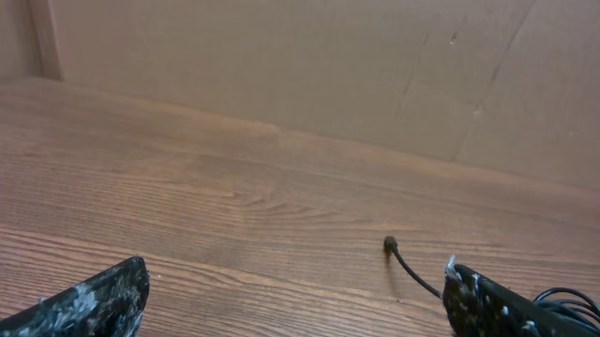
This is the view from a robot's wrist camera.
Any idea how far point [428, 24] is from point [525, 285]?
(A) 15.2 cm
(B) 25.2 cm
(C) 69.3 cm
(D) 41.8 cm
D
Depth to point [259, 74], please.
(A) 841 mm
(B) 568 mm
B
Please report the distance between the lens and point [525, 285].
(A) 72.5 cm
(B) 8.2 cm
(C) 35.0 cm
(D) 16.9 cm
C
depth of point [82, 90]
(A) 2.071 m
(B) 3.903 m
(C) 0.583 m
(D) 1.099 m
C
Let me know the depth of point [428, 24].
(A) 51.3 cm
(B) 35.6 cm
A
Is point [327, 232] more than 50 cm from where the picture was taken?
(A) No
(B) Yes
A
